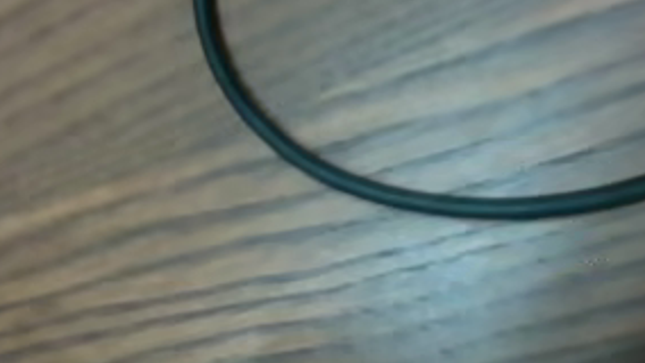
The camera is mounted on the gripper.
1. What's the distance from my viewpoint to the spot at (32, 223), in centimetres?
The camera is 19 cm from the spot at (32, 223).
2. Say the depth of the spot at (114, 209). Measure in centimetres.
19 cm, roughly.
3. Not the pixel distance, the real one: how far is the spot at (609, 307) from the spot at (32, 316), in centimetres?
Roughly 14 cm.
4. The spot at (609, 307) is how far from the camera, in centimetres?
Somewhere near 15 cm.
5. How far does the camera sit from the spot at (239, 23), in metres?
It's roughly 0.18 m from the lens.
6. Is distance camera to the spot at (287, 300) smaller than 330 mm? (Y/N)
Y
